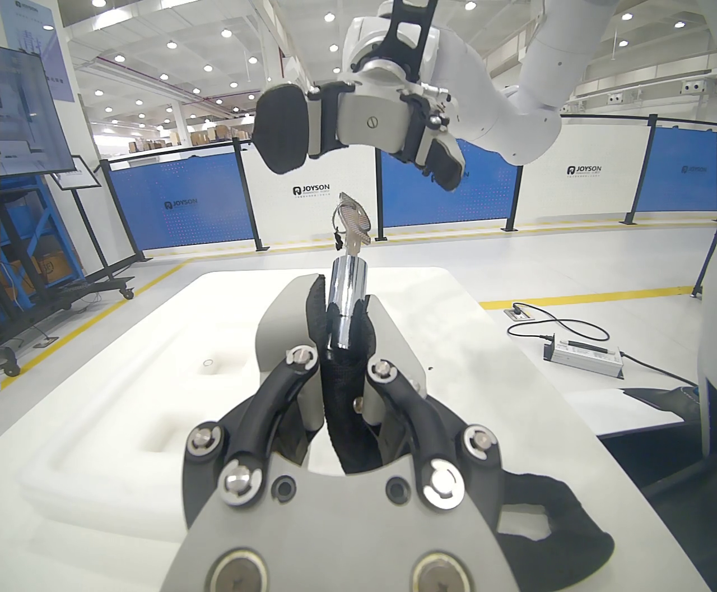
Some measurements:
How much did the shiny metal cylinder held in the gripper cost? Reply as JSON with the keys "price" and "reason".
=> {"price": null, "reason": "The photo doesn't show what it cost, so I can't tell."}
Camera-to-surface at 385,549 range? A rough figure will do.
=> 0.05m
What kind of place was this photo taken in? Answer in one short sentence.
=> It is a large, brightly lit indoor hall that looks like an industrial or robotics workspace.
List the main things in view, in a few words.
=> Robot grippers, white robot arm, chrome cylinder, white table, barrier panels, screen, power cable
